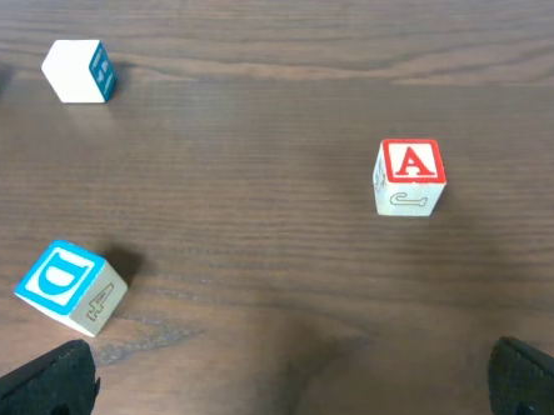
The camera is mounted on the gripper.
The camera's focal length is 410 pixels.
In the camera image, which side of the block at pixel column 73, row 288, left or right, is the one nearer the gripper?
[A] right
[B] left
A
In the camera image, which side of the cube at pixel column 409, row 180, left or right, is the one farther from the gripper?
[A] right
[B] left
A
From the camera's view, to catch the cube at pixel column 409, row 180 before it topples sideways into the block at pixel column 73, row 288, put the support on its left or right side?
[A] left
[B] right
A
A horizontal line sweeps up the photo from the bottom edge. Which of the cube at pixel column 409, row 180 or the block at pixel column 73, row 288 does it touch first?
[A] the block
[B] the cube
A
